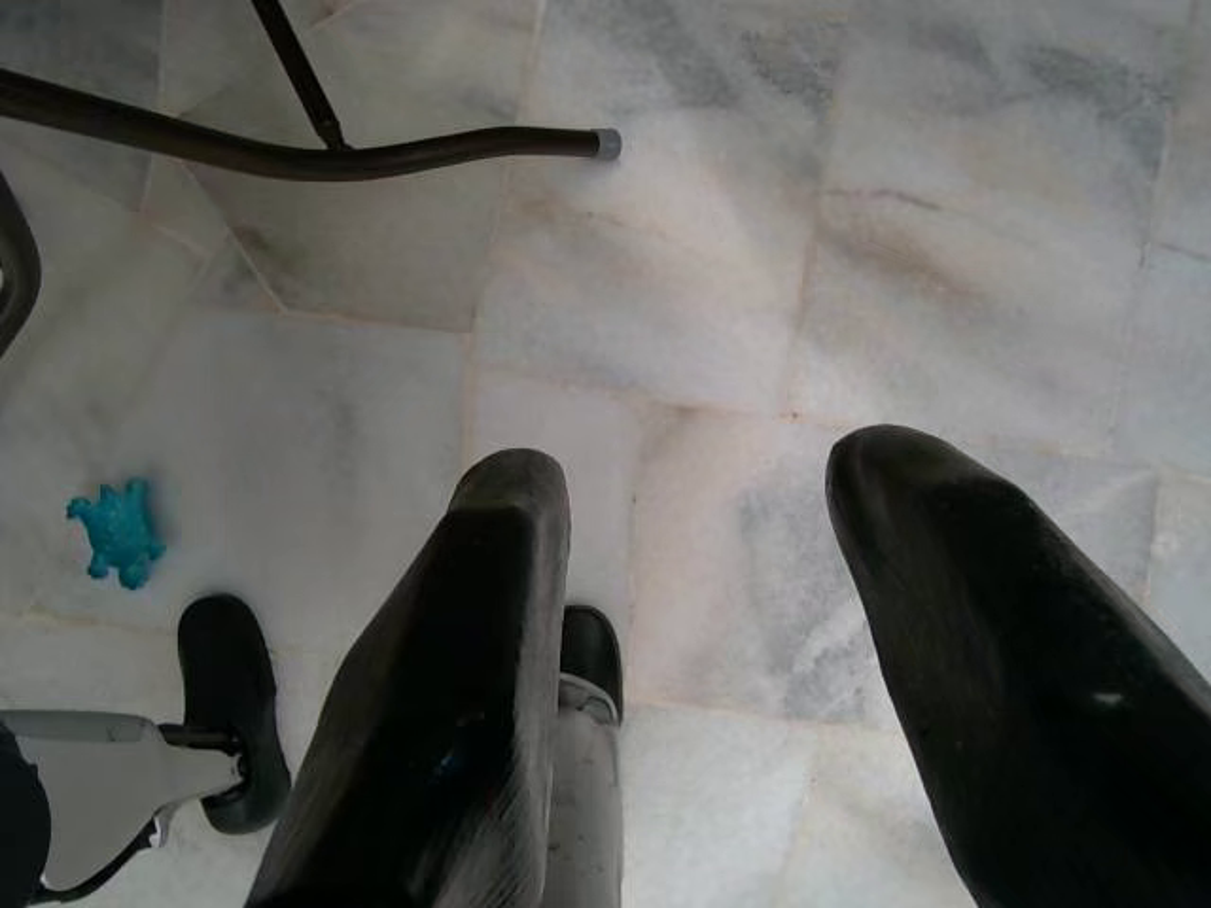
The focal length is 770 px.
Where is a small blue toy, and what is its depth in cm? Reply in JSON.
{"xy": [120, 528], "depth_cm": 63.6}
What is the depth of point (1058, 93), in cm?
67.7
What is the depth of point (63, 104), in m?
0.382
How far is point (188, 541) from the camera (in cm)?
65.5
